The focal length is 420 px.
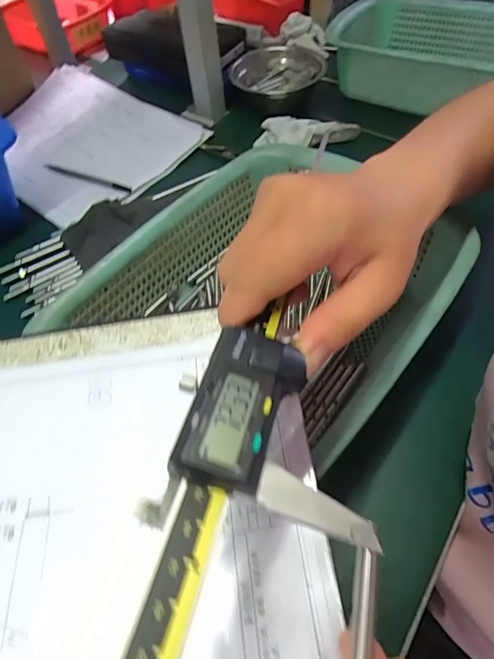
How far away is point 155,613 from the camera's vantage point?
11.4cm

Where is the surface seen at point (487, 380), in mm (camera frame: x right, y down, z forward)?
(145, 31, 256)

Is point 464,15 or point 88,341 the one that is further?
point 464,15

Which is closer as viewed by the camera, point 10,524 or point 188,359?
point 10,524

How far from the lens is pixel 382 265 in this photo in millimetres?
179

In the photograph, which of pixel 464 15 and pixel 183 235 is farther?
pixel 464 15

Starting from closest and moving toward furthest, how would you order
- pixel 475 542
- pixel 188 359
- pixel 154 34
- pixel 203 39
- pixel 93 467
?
pixel 93 467, pixel 188 359, pixel 475 542, pixel 203 39, pixel 154 34

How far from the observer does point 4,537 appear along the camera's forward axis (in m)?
0.201

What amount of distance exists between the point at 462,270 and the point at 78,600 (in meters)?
0.282

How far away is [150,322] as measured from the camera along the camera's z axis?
266 mm

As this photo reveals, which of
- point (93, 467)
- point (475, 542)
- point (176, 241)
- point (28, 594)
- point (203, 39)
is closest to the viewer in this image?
point (28, 594)

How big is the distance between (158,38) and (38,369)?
468 millimetres

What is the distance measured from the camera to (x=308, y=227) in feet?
0.536

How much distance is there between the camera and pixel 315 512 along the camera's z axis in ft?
0.451

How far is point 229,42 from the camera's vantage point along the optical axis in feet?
1.878

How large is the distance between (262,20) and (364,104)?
0.281m

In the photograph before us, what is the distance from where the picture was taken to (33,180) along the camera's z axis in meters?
0.505

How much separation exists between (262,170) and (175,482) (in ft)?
1.031

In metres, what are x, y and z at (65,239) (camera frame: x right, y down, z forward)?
(-0.183, -0.091, 0.421)

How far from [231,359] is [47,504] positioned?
127mm

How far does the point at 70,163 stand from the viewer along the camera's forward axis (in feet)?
1.672

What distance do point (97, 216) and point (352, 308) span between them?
1.129 feet

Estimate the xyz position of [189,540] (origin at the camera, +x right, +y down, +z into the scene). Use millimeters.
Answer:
(-17, 61, 126)
